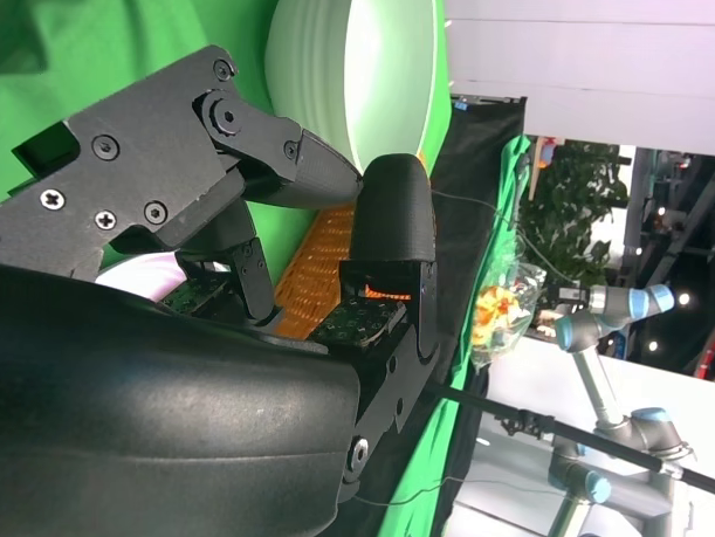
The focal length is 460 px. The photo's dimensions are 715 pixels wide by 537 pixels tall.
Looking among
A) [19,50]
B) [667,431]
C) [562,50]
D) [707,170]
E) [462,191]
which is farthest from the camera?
[707,170]

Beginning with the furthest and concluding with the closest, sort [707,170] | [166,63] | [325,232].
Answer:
[707,170]
[325,232]
[166,63]

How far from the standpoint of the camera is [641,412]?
154.7 centimetres

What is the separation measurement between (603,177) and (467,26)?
2652mm

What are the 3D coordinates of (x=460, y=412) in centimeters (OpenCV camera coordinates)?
(26.5, 37.0, 116.4)

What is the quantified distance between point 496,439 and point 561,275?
0.69 m

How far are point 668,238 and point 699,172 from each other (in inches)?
28.34

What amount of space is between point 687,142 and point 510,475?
6.626 feet

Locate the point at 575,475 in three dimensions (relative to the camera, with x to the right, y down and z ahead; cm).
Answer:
(64.0, 60.9, 131.3)

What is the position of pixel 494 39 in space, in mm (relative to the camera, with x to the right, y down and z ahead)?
(751, -1260, 2451)

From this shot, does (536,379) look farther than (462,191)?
Yes

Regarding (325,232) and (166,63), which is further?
(325,232)

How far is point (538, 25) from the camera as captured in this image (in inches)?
89.13

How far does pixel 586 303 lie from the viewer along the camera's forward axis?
3.952 feet

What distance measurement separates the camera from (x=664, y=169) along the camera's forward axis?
14.273ft

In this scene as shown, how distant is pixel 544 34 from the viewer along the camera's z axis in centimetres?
229.2

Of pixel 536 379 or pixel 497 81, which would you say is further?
pixel 497 81

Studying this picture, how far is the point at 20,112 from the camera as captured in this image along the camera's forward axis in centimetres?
20.4

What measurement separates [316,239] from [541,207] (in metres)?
4.43

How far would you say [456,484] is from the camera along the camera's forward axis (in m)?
1.22

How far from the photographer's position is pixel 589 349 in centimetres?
155.0

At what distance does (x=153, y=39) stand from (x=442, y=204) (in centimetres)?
95.4

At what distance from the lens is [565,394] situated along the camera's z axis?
1.89 meters
